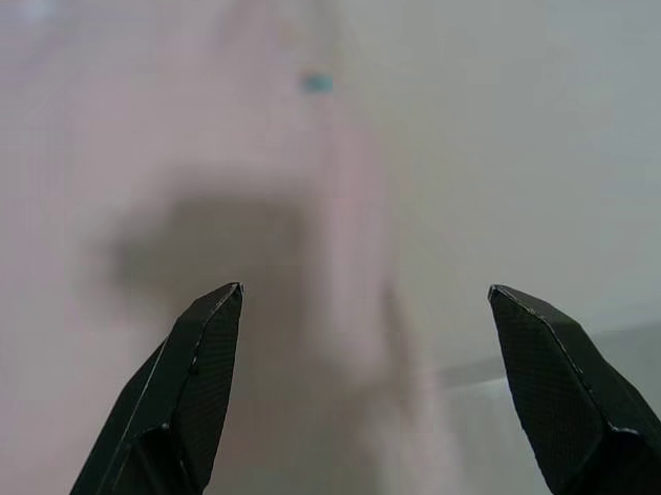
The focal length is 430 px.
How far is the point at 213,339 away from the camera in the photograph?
3.44 inches

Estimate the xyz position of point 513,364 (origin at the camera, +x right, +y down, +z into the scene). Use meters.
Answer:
(0.042, 0.027, 0.098)

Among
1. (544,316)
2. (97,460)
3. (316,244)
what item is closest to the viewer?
(97,460)

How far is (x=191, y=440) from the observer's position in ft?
0.243

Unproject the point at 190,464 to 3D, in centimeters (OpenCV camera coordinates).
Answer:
(-2.4, 3.7, 7.3)

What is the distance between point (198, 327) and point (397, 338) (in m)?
0.158

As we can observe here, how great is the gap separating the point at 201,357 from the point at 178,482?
0.021 meters

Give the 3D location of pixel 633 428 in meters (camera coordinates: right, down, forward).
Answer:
(0.046, 0.028, 0.065)

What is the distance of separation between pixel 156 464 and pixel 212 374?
2.0 cm

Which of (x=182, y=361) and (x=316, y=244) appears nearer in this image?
(x=182, y=361)

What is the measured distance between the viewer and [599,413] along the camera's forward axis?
6.8 centimetres

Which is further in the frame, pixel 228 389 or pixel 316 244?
pixel 316 244

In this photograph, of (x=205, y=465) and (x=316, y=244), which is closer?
(x=205, y=465)

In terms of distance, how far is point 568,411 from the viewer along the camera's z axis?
7.6cm

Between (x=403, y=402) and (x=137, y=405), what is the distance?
0.173m

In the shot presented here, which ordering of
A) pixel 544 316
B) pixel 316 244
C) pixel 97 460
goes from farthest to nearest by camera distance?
pixel 316 244 > pixel 544 316 > pixel 97 460

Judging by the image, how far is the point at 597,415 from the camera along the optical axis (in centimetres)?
6.8

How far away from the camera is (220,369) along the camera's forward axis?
0.299ft

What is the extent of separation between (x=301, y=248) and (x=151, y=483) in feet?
0.562

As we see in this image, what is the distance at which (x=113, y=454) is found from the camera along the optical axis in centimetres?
6.3

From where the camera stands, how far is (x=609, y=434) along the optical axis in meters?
0.066

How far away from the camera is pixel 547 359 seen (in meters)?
0.084
